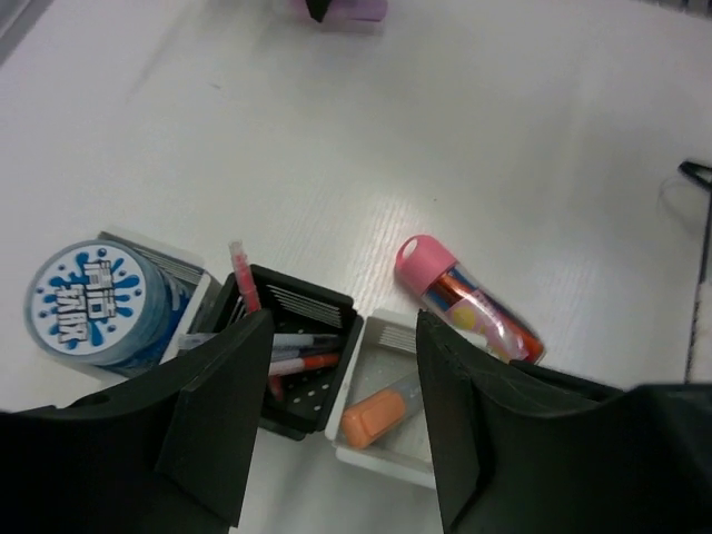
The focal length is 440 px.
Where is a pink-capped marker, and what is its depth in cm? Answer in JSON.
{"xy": [467, 298], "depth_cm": 32.6}
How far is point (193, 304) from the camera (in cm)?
25.7
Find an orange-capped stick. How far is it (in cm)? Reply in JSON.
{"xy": [377, 421], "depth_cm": 25.5}
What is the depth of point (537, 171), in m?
0.407
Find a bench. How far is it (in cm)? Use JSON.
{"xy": [502, 134], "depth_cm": 42.0}
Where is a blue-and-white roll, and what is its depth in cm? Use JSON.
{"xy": [96, 304], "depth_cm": 22.2}
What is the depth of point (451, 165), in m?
0.408
